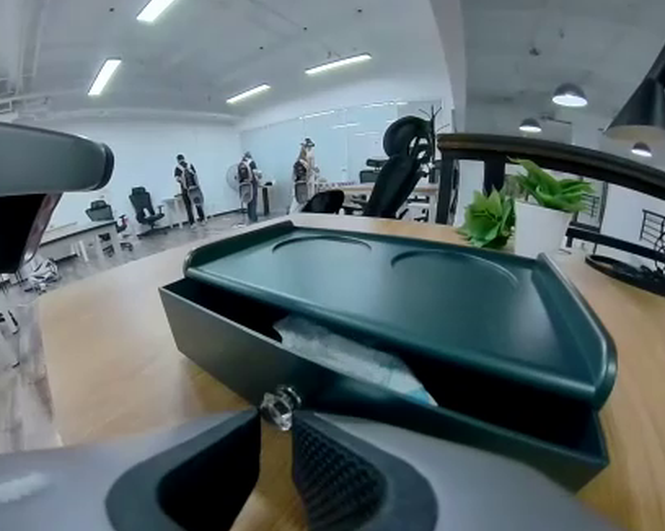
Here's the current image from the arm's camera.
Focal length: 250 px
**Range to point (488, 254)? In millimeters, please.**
Around 186 millimeters.

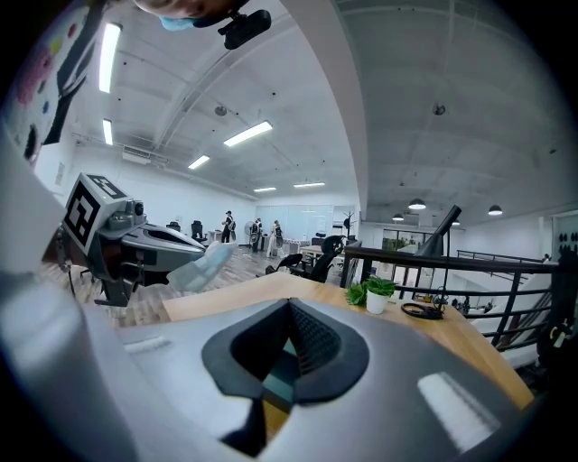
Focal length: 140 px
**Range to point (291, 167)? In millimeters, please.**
Around 4896 millimeters.

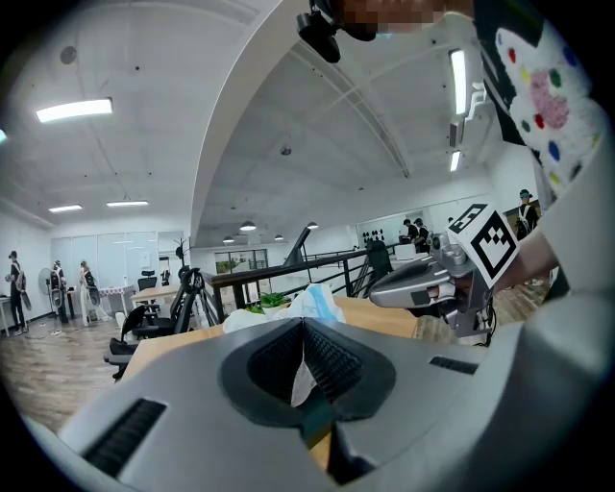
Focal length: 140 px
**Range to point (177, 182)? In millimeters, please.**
Around 2996 millimeters.

